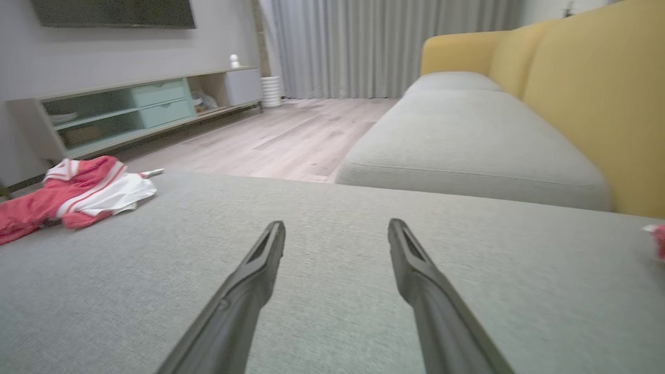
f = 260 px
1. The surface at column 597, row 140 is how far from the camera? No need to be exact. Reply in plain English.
Looks like 56 centimeters.
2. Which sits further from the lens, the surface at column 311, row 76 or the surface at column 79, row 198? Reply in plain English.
I'd go with the surface at column 311, row 76.
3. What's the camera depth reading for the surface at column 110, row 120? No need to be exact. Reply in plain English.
The depth is 192 centimeters.
